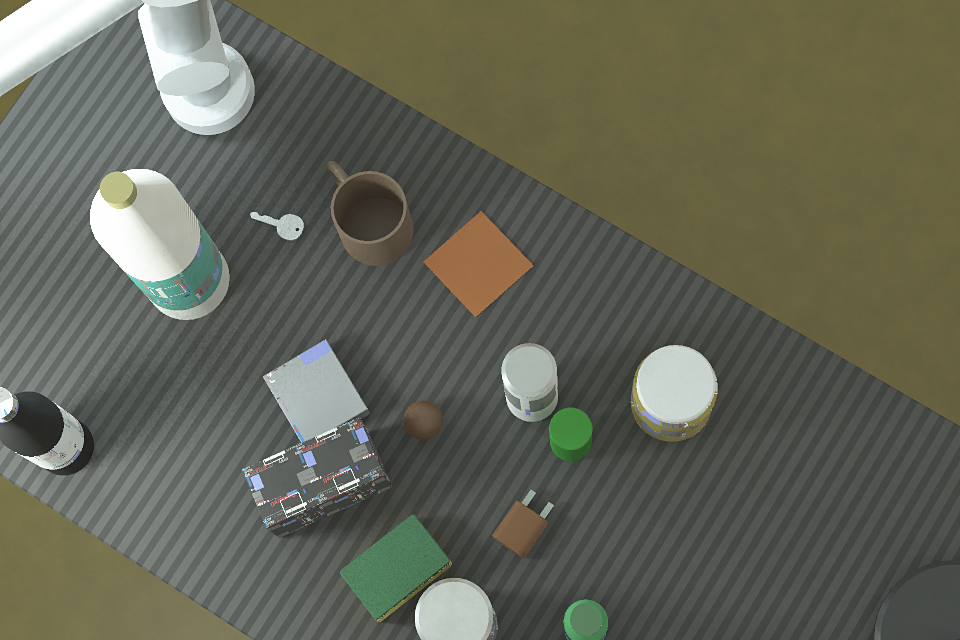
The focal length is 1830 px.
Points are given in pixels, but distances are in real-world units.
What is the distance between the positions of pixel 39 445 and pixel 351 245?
369mm

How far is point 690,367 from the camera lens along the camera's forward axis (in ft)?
5.81

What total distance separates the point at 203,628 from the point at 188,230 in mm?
1181

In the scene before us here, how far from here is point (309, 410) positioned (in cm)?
185.3

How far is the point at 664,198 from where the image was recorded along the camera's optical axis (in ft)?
9.45

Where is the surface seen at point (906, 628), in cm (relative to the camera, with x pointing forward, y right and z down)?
(178.0, 41.6, 30.1)

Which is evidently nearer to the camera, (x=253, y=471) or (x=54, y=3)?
(x=54, y=3)

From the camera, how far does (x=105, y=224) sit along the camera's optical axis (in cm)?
166.3

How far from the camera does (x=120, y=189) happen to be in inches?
63.71

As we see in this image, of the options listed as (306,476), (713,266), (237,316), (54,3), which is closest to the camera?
(54,3)

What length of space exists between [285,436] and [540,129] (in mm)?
1163

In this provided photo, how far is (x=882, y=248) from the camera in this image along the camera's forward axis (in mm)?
2842

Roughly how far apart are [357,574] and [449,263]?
340mm

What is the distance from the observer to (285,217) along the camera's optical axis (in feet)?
6.33

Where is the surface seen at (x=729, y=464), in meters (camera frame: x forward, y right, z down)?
(1.845, 0.252, 0.146)

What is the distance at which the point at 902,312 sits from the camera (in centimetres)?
281.6

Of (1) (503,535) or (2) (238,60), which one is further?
(2) (238,60)
